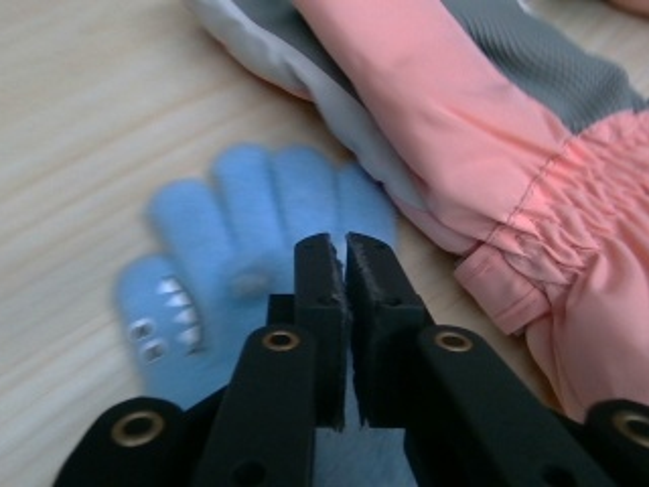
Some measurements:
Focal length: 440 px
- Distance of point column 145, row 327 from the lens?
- Looks like 11.8 cm.
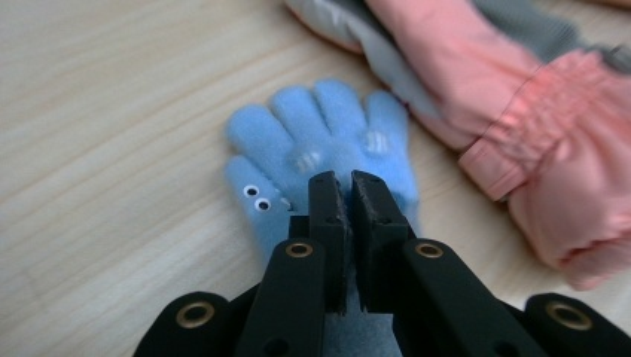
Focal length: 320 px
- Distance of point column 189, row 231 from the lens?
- Looks like 12.3 cm.
